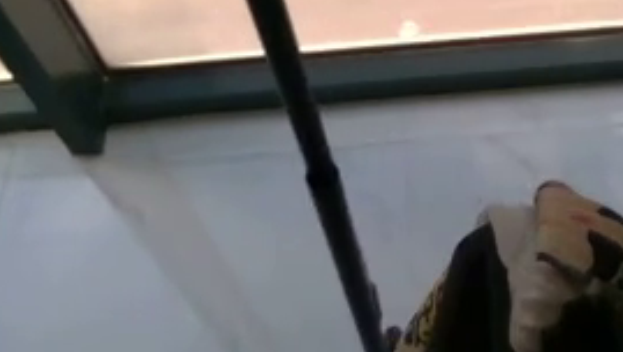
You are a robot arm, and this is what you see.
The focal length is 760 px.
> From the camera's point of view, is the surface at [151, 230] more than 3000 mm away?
Nope.
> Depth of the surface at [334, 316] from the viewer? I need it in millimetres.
1277 mm.
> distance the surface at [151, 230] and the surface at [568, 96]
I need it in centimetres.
81.7 cm.
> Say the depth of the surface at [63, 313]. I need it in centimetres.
135.5 cm.
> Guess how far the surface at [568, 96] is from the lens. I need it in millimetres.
1429 mm.
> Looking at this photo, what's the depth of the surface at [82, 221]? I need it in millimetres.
1461 mm.
